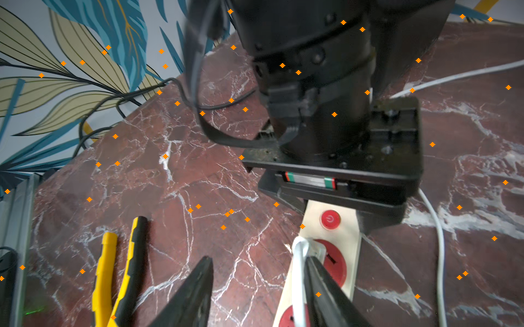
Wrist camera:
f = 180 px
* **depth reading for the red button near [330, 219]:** 16 centimeters
